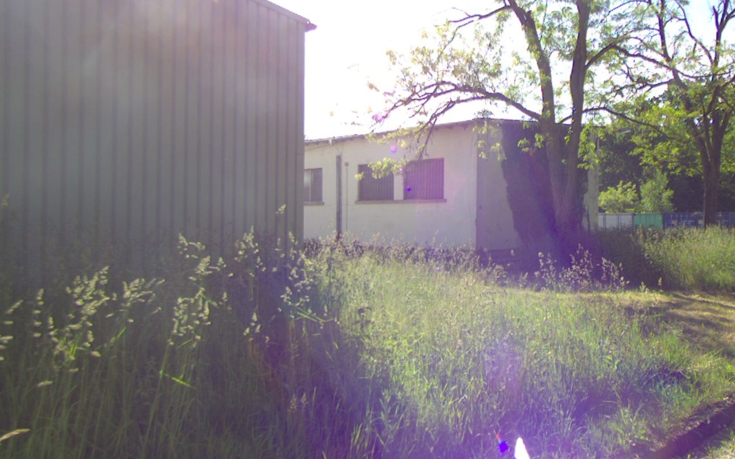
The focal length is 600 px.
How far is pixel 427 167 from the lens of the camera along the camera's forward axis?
2050 centimetres

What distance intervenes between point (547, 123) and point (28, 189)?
14339 mm

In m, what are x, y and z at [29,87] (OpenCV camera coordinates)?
(-3.58, -1.46, 6.79)

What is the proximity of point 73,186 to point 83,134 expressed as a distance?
1.93 ft

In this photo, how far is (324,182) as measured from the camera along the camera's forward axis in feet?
78.4

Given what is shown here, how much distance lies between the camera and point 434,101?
18063mm

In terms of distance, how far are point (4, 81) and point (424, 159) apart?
15052mm

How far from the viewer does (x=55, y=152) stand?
6976mm

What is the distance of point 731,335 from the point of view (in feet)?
26.0

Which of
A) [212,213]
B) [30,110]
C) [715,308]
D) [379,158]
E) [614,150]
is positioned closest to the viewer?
[30,110]

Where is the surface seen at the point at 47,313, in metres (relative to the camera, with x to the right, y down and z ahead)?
(-1.61, 0.41, 3.21)

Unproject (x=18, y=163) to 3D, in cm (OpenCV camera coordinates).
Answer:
(-366, -68, 673)

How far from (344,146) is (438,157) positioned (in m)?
4.50

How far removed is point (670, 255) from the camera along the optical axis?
14.6 meters

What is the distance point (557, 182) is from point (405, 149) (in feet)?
18.3

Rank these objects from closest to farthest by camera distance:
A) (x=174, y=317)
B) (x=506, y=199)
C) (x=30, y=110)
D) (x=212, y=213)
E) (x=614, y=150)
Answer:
(x=174, y=317) → (x=30, y=110) → (x=212, y=213) → (x=506, y=199) → (x=614, y=150)

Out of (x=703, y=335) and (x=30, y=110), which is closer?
(x=30, y=110)

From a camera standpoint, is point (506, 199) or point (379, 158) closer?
point (506, 199)

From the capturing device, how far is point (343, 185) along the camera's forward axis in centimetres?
2316

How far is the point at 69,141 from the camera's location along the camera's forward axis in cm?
708

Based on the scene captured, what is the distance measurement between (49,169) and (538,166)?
1749cm

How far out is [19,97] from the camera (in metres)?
6.70

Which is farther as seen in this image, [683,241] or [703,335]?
[683,241]
